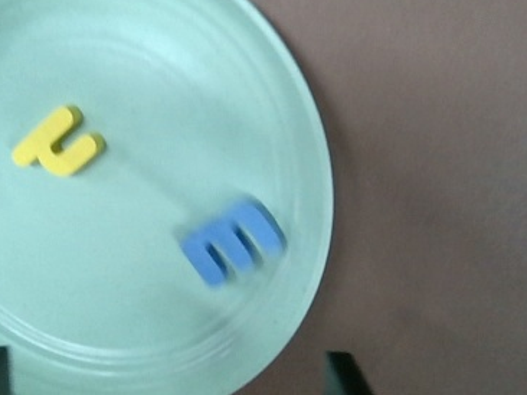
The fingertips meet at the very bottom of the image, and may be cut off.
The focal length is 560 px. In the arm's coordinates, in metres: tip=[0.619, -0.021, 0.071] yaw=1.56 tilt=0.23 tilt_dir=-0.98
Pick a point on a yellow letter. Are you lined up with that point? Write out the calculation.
Yellow letter: pixel (58, 143)
Where the gripper would land: (208, 287)
Gap right in the image ≈ -0.062 m
Gap up in the image ≈ 0.059 m
Image right, in the arm's axes = (cos(yaw), sin(yaw)) = (cos(1.56), sin(1.56)) = (0.011, 1.000)
Image up, in the arm's axes = (-sin(yaw), cos(yaw)) = (-1.000, 0.011)
Move = gap right × image right + gap up × image up = -0.062 × (0.011, 1.000) + 0.059 × (-1.000, 0.011) = (-0.060, -0.061) m
Target = tip + move = (0.619, -0.021) + (-0.060, -0.061) = (0.559, -0.082) m
Length of the move = √((-0.060)² + (-0.061)²) = 0.086 m
Lined up (within 0.02 m)? 0.086 ≥ 0.02, so no
